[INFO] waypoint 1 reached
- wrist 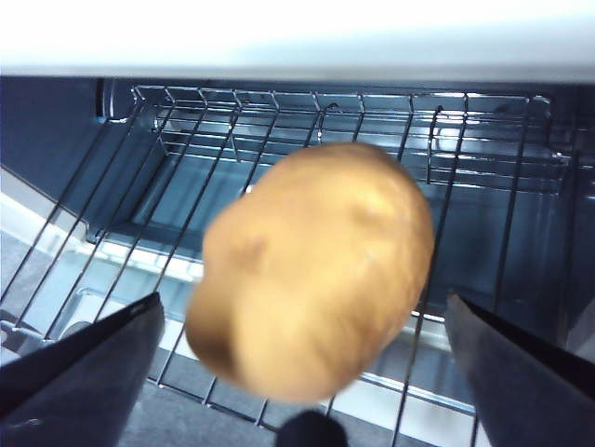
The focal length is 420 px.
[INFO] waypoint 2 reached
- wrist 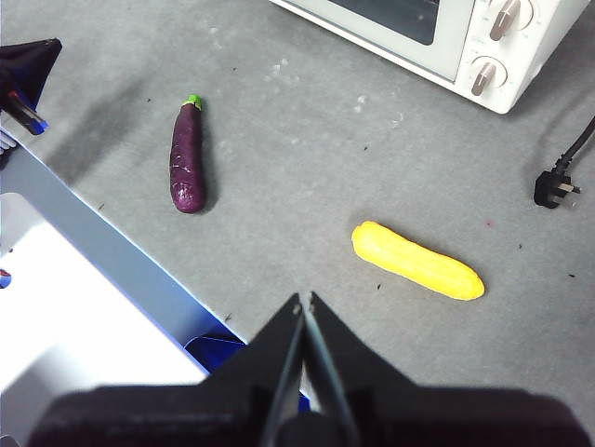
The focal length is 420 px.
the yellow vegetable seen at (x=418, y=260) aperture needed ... 3.4 cm
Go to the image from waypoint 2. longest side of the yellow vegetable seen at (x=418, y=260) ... 13.5 cm
